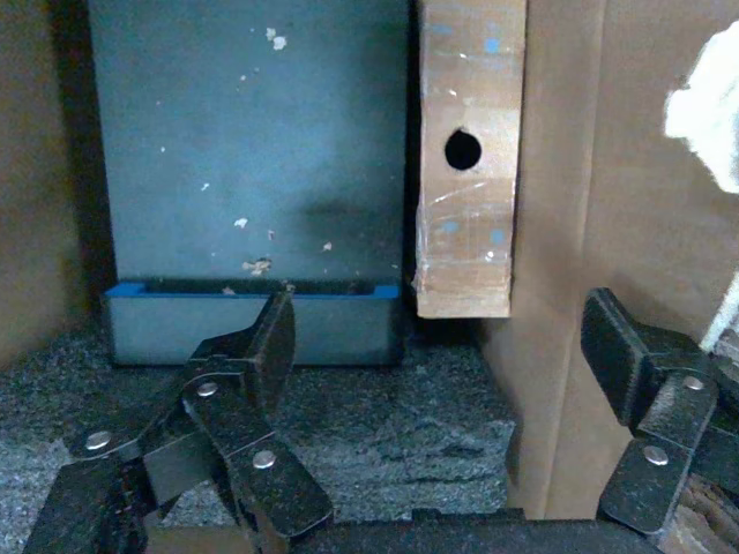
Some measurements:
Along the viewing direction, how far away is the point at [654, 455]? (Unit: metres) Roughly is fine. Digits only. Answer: 0.08
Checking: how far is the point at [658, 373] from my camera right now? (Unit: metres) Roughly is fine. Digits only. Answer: 0.11
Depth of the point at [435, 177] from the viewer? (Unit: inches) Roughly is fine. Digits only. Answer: 9
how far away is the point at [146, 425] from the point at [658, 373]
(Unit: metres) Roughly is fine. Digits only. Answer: 0.11
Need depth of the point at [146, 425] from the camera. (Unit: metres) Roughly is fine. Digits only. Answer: 0.10
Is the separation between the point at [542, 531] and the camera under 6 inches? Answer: Yes
